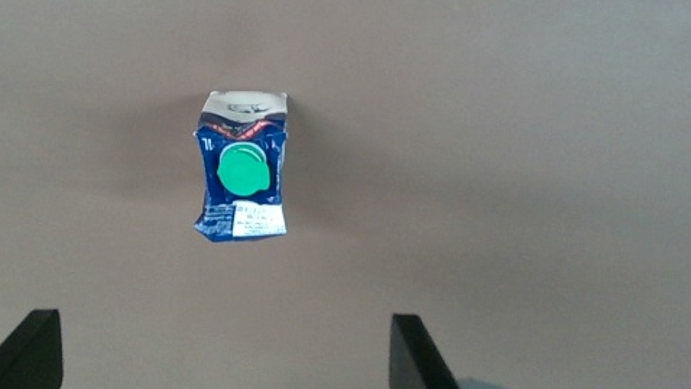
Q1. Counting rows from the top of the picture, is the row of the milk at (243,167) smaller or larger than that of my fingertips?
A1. smaller

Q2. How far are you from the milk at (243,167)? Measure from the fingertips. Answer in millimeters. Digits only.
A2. 201

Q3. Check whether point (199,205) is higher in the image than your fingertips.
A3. yes

